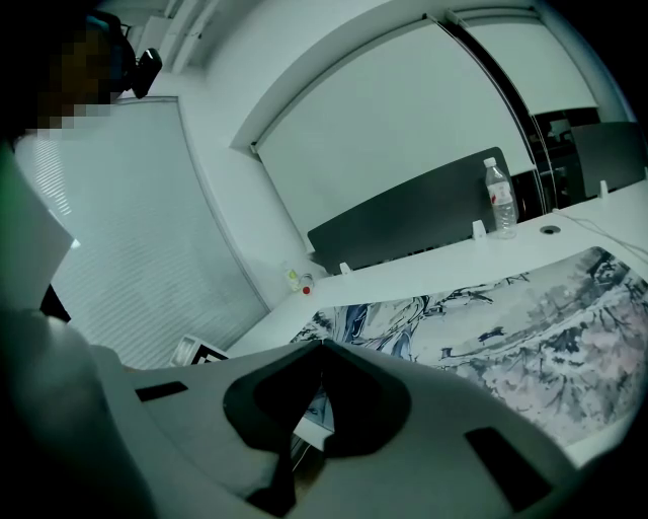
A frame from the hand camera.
A string stretched from the point at (x=276, y=329) to the point at (x=300, y=313) would measure 10cm.
The depth of the point at (x=219, y=329) is 56cm.
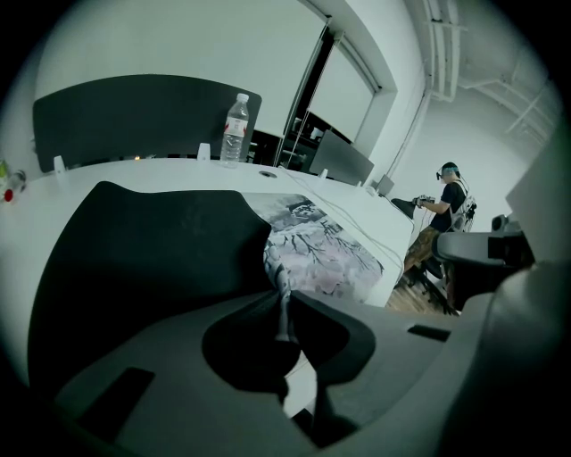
A string stretched from the point at (x=333, y=112) to the point at (x=369, y=242) would measure 102cm.
The depth of the point at (x=333, y=112) is 79cm.
